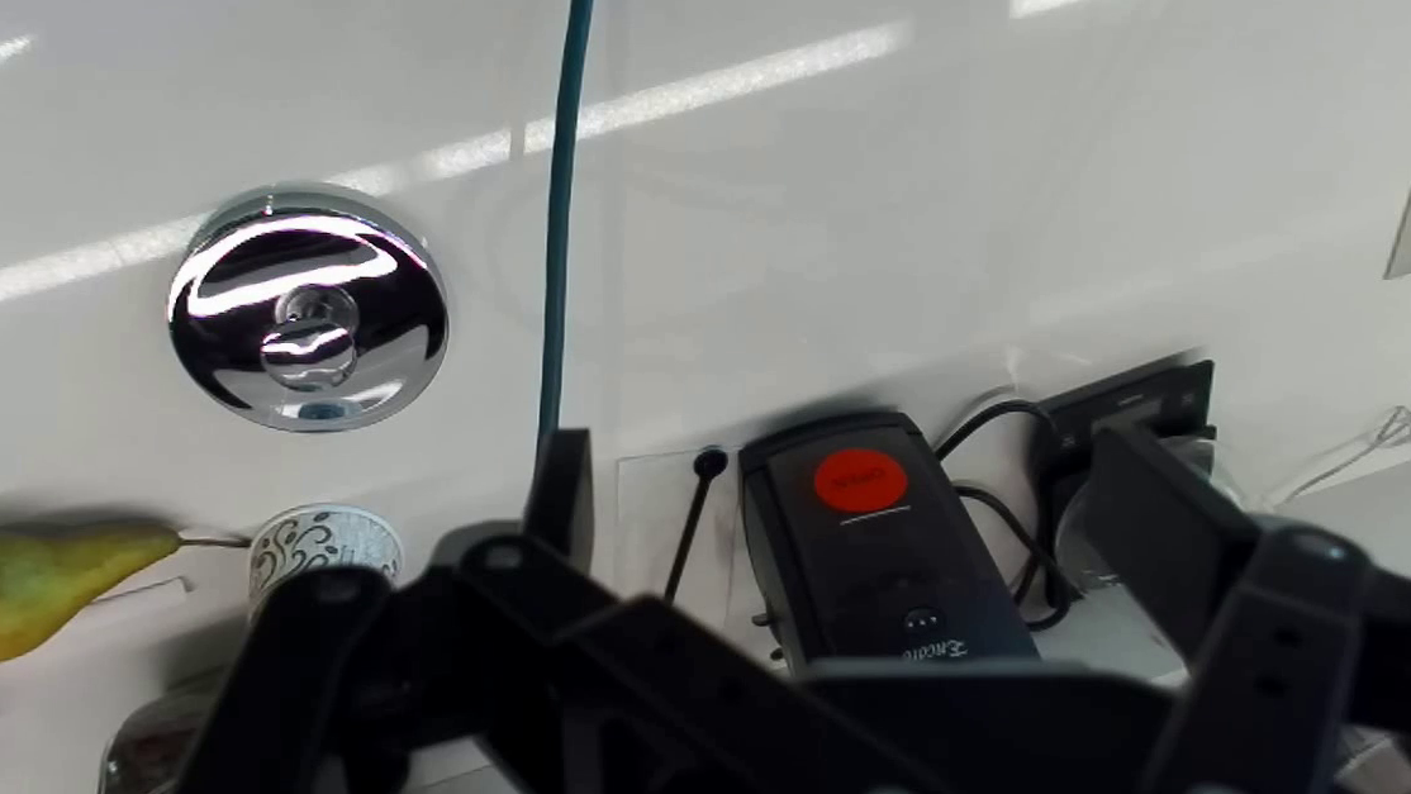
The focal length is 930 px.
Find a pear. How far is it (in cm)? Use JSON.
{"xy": [14, 581], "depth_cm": 45.5}
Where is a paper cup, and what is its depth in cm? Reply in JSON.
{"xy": [313, 537], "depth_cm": 50.9}
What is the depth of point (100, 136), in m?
0.399
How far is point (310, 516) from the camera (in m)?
0.520
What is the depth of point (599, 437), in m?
0.553
